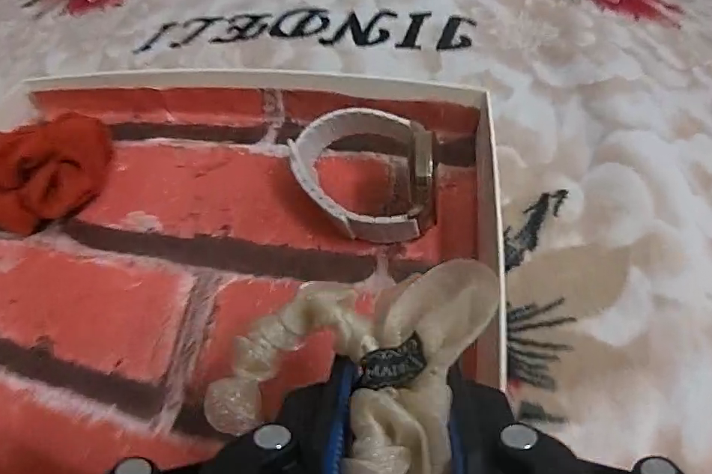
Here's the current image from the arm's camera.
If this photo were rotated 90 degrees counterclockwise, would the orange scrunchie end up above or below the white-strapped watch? below
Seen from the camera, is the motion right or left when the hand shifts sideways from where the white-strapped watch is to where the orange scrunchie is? left
